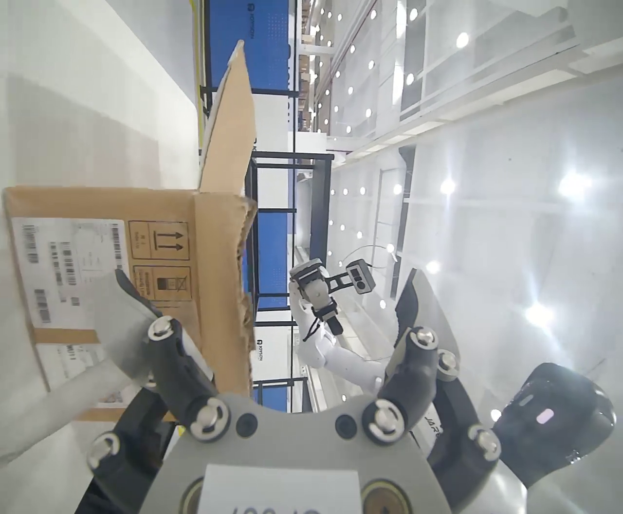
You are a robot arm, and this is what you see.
Measured from the camera, the spot at [284, 373] is 354 centimeters away.
Of the spot at [191, 107] and the spot at [424, 297], the more distant from the viewpoint is the spot at [191, 107].
The z-distance from the camera to the spot at [395, 189] is 530 centimeters.
The scene depth at the spot at [320, 102] is 592 centimeters.
